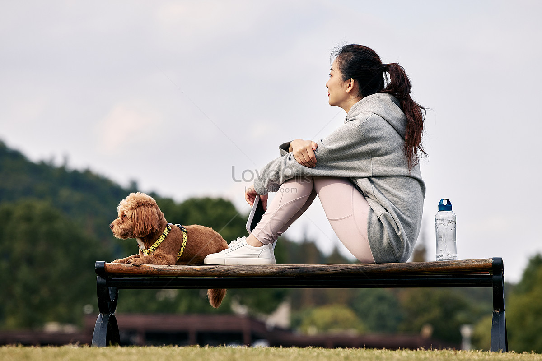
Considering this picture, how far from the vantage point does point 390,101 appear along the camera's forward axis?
8445mm

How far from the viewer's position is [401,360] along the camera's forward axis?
252 inches

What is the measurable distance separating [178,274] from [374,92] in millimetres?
2471

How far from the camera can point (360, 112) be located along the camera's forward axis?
830 centimetres

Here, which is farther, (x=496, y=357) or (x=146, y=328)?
(x=146, y=328)

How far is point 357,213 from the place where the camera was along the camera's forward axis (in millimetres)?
7926

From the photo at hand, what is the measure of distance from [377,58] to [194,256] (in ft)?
7.51

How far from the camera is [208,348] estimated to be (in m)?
7.59

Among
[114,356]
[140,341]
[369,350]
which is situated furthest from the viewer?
[140,341]

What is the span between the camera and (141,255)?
8.81 metres

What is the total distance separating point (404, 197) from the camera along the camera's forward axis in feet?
26.1

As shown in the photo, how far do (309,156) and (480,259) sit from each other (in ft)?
5.02

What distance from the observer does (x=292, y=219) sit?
336 inches

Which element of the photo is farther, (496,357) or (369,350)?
(369,350)

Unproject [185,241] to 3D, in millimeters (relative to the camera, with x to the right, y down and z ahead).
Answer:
(-722, 517, 8922)

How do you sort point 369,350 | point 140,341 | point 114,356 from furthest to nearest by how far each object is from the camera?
point 140,341 > point 369,350 > point 114,356

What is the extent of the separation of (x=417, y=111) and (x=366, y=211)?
1.06 meters

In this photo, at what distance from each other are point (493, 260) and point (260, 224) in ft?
6.47

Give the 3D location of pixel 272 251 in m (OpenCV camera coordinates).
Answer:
(0.01, 0.57, 8.40)

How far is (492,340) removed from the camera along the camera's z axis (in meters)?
7.53

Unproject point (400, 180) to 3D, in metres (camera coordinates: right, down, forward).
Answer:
(0.99, 0.00, 8.06)

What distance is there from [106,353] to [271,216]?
2.03 m

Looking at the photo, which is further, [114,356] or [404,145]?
[404,145]
